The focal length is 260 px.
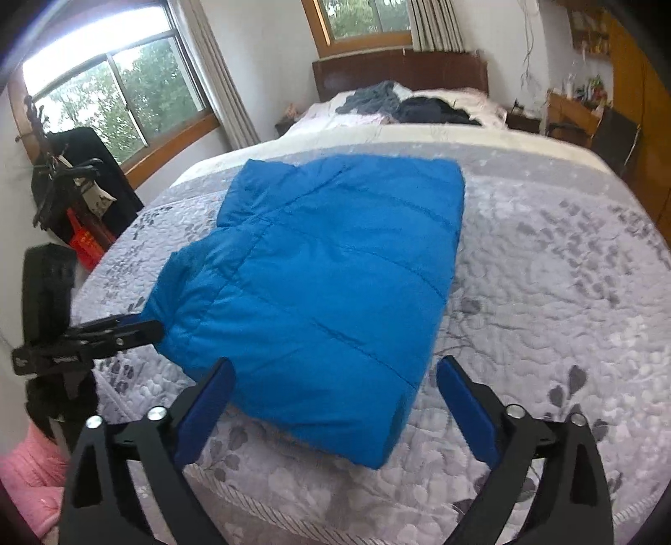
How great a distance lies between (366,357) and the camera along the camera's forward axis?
0.14 meters

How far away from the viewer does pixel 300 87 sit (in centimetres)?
237.8

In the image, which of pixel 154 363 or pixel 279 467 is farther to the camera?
pixel 154 363

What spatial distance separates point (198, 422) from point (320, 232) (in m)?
0.16

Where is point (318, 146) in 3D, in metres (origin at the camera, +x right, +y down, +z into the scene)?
(-0.045, -0.365, 0.601)

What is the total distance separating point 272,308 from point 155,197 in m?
1.89

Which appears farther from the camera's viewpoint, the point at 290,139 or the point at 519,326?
the point at 290,139

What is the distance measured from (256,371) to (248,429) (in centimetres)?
12.4

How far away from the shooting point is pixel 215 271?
173 mm

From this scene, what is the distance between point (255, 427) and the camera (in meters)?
0.21

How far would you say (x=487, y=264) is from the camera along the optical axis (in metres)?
0.27

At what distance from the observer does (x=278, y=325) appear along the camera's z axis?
15.1cm

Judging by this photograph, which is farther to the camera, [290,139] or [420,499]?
[290,139]

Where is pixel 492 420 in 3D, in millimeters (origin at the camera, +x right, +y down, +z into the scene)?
(52, 45, 66)

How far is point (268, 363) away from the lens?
0.14 m

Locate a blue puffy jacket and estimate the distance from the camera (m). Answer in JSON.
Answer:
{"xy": [327, 285], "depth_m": 0.167}

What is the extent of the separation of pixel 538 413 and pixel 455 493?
3.93 inches

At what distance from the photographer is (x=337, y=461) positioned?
0.594 feet

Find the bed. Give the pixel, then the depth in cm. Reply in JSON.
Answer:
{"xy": [545, 294], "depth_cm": 21.9}
